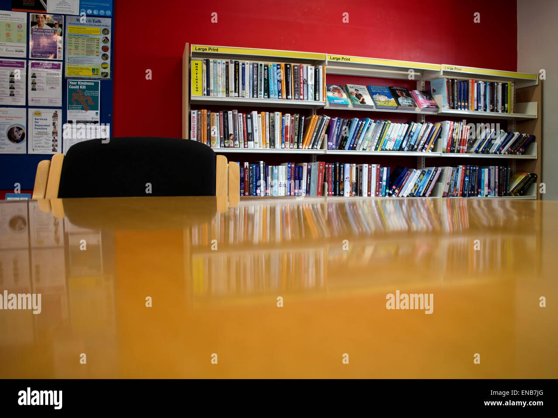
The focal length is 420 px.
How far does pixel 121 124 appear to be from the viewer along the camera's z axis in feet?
11.0

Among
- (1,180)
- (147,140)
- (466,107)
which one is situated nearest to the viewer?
(147,140)

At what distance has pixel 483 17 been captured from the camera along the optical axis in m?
4.18

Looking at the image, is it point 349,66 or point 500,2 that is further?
point 500,2

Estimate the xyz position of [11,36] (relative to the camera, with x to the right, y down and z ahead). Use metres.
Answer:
(-2.01, -1.29, 3.19)

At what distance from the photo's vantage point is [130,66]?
3.35 m

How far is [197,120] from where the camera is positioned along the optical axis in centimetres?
315

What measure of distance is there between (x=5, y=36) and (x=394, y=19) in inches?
127

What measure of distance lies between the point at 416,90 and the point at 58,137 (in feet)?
9.85

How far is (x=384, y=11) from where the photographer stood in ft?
12.7

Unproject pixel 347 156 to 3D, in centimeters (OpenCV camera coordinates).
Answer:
(61, -46, 377)

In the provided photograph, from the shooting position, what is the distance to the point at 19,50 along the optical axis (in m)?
3.20

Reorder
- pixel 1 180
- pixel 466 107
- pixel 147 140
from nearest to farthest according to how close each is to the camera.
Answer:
pixel 147 140
pixel 1 180
pixel 466 107

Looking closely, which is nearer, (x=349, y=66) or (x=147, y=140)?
(x=147, y=140)

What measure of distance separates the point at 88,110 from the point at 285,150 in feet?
5.04

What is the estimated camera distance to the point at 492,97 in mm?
3870

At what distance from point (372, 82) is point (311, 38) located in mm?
670

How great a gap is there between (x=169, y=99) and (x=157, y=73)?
22 centimetres

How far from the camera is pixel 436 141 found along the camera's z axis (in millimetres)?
3716

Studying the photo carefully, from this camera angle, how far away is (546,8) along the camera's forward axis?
156 inches

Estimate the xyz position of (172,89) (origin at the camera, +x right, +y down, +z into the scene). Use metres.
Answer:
(-0.85, -0.96, 3.42)

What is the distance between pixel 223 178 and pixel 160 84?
224 centimetres
